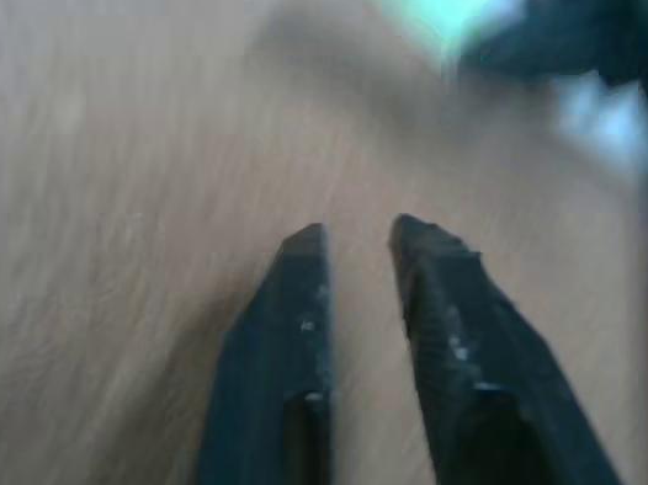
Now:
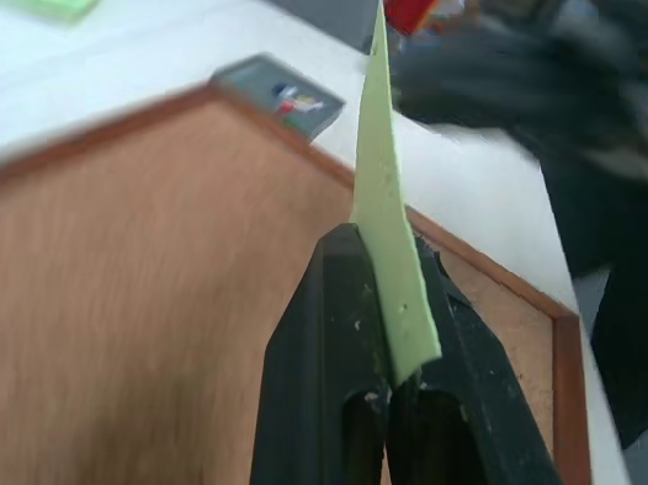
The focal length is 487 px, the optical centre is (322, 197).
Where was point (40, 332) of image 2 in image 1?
[111, 81]
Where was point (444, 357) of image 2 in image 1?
on the gripper
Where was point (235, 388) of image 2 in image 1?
[309, 173]
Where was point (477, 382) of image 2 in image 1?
on the gripper
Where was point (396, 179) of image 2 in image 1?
moved
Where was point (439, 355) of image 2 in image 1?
on the gripper
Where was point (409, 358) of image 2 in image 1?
on the gripper
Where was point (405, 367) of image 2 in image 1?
on the gripper
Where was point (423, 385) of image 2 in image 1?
on the gripper
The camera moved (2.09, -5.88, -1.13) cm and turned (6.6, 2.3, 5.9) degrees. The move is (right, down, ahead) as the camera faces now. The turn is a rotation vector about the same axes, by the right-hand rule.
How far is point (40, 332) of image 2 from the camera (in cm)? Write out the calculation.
Match in image 1: (111, 81)
Lens distortion: small
Without the rotation = (111, 81) rotated by (-6.6, -2.3, -5.9) degrees = (83, 160)
Disparity in y = 160 - 332 = -172 px
Pixels from centre = 160 - 197 = -37 px
Depth = (focal length · move down - pixels from centre · move ahead) / disparity = (487 · (-5.88) - (-37) · (-1.13)) / (-172) = (-2863.56 - 41.81) / (-172) = -2905.37 / (-172) = 16.9 cm
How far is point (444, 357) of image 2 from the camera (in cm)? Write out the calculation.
Match in image 1: it moves with the camera, so can't triangulate
Estimated depth ≈ 6.0 cm
